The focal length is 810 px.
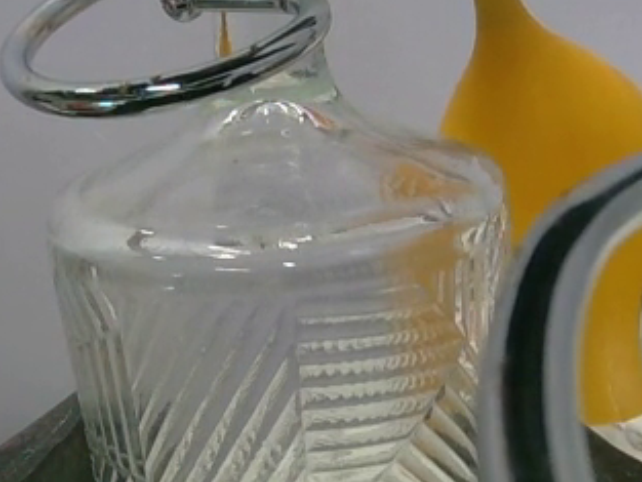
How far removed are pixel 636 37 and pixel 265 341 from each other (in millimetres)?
521

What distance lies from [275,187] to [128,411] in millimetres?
35

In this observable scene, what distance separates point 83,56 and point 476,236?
39.2 centimetres

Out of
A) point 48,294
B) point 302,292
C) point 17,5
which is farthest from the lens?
point 48,294

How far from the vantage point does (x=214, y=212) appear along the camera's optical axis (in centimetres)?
10.1

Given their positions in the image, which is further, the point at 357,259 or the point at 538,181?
the point at 538,181

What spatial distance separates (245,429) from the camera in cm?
10.1

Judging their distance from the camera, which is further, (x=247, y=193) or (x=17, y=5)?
(x=17, y=5)

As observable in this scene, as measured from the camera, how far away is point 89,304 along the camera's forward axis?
0.104m

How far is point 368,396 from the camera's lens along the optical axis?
0.328ft

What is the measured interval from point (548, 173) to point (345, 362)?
107 millimetres

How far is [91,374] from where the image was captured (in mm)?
110

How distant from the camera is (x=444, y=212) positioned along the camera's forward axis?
103 mm

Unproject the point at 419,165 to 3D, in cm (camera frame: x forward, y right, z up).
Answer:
(10.8, 1.3, 1.0)

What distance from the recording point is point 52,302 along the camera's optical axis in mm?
512

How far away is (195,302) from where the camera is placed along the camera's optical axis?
97 mm

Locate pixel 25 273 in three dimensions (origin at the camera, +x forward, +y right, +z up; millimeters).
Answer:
(499, -181, -21)
